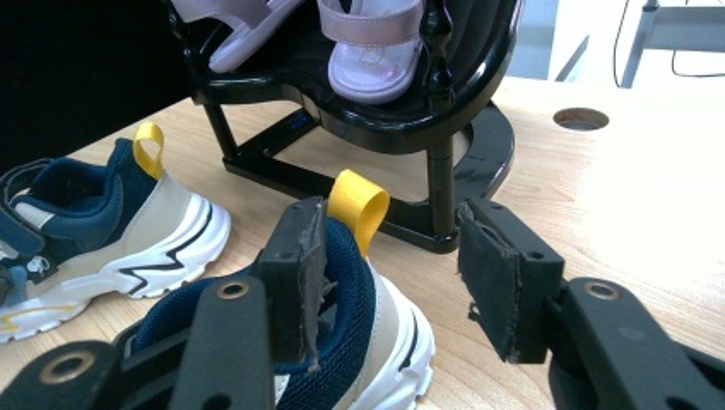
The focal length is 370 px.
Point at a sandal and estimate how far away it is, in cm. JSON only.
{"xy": [373, 31], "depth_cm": 18.3}
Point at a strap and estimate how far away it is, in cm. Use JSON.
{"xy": [358, 204], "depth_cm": 14.9}
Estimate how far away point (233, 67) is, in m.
0.287
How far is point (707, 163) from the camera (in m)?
0.293
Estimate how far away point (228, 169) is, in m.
0.395
